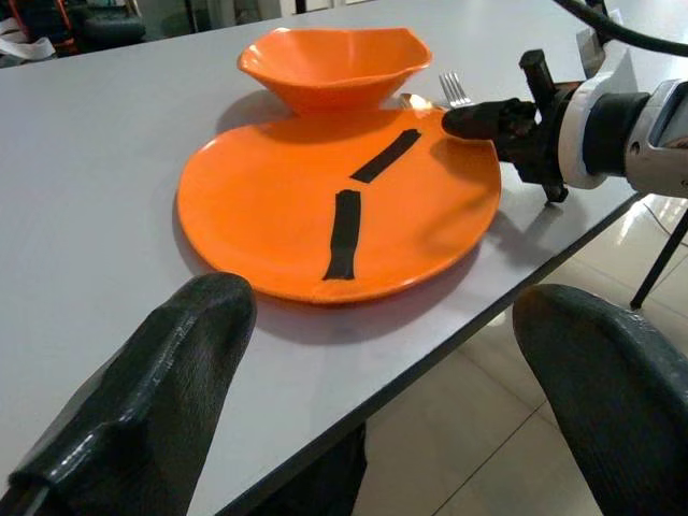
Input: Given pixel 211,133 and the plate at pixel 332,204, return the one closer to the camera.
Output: the plate at pixel 332,204
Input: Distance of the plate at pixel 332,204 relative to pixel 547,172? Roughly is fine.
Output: around 15 centimetres
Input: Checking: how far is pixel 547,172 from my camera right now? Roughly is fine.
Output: around 29 centimetres
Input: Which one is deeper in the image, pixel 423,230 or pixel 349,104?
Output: pixel 349,104
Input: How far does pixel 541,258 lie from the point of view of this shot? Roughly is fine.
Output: around 27 centimetres
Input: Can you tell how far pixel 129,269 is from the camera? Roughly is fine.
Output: around 27 centimetres
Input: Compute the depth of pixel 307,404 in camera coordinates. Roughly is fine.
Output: around 20 centimetres
